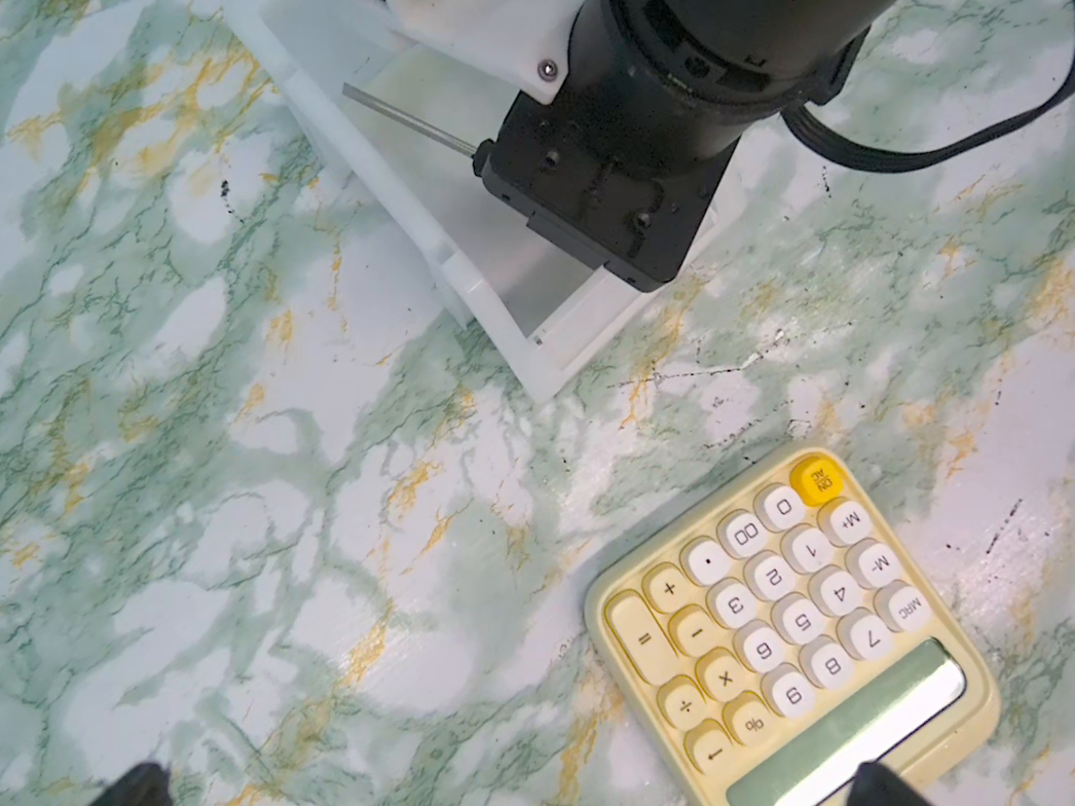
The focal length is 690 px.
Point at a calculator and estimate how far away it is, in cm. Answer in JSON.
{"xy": [784, 646], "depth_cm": 27.8}
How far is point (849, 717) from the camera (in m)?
0.27
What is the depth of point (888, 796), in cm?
8.4
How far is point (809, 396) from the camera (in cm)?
31.4
